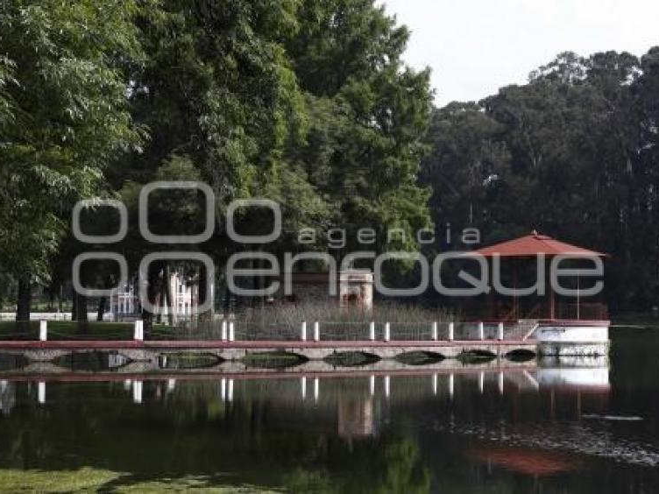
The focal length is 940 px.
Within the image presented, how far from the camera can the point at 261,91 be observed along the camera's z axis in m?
19.7

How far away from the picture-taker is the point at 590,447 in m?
16.3

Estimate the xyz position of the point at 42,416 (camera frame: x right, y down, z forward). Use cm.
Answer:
(-574, 339, 1885)

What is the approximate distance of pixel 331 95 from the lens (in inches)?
1937

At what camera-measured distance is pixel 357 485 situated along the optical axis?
41.6 feet

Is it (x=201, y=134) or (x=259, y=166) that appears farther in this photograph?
(x=259, y=166)

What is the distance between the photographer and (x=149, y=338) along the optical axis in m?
38.3

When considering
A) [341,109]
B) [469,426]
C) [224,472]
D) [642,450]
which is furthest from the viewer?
[341,109]

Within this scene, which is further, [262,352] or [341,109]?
[341,109]

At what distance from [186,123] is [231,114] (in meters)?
0.99

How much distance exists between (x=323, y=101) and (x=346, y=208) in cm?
540

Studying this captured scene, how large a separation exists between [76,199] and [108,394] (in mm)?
10961

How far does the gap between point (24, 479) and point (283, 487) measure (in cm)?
335

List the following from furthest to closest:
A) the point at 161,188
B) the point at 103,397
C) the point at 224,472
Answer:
the point at 161,188, the point at 103,397, the point at 224,472

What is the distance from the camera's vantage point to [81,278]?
134 feet

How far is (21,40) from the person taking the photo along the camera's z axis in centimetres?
1163

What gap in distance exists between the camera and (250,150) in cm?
2122

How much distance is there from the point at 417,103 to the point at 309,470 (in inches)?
1472

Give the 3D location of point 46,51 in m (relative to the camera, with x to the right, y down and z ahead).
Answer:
(-3.57, -2.46, 11.85)

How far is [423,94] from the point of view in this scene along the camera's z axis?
4946 cm

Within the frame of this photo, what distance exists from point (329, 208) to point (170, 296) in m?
14.0

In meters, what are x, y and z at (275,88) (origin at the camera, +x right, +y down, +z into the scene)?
(-1.13, -3.32, 19.80)

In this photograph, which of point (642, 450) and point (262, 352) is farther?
point (262, 352)
